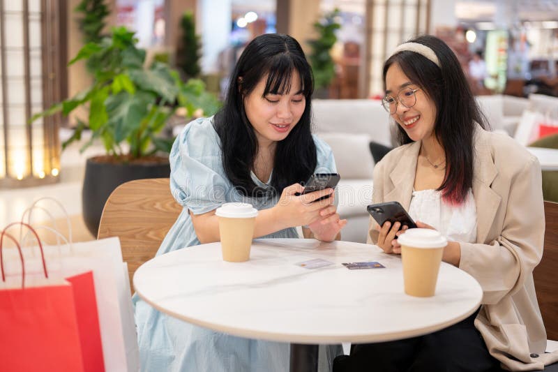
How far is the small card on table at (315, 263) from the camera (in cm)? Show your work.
Endpoints: (298, 266), (331, 261)
True span ≈ 8.1 cm
Span in pixels = √((331 - 298)² + (266 - 261)²) = 33 px
Focal length ≈ 650 px
Depth = focal length · true span / span in pixels = 650 · 8.1 / 33 = 159.5 cm
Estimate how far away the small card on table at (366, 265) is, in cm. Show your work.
Endpoints: (344, 266), (382, 264)
True span ≈ 9.4 cm
Span in pixels = √((382 - 344)² + (266 - 264)²) = 38 px
Depth = focal length · true span / span in pixels = 650 · 9.4 / 38 = 160.8 cm
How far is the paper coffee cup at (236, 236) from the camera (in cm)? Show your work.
Endpoints: (236, 202), (236, 262)
True span ≈ 14.6 cm
Span in pixels = 262 - 202 = 60 px
Depth = focal length · true span / span in pixels = 650 · 14.6 / 60 = 158.2 cm
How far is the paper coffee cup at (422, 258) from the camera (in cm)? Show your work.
Endpoints: (422, 228), (422, 297)
True span ≈ 14.4 cm
Span in pixels = 297 - 228 = 69 px
Depth = focal length · true span / span in pixels = 650 · 14.4 / 69 = 135.7 cm
